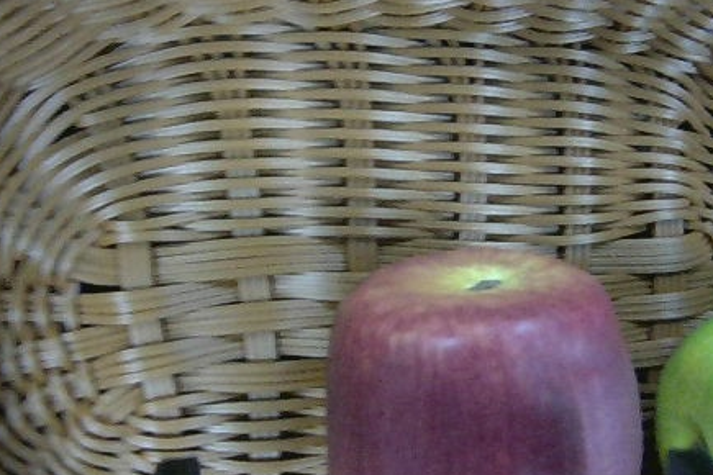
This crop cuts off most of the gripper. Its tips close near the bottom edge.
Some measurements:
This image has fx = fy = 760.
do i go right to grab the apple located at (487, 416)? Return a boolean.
true
